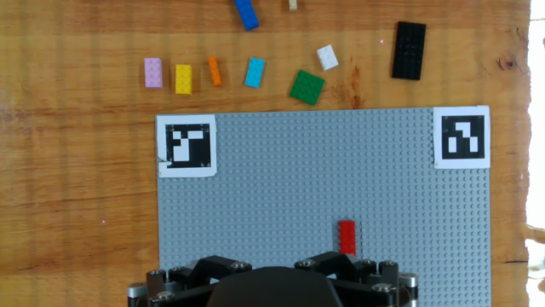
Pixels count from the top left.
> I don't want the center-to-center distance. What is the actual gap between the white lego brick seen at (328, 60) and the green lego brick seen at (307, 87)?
~1 cm
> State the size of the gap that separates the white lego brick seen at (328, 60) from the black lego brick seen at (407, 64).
~6 cm
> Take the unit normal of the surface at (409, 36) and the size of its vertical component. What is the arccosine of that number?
~1°
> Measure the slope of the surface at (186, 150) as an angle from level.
~1°
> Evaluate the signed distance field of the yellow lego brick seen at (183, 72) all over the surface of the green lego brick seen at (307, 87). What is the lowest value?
~11 cm
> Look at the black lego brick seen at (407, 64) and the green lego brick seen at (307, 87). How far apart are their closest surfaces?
~8 cm
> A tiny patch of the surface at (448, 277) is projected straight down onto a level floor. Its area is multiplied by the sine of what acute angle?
~89°
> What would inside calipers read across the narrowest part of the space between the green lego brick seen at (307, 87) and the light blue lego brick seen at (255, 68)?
~4 cm
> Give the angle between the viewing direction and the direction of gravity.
~1°
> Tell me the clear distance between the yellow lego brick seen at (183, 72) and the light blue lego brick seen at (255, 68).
~6 cm
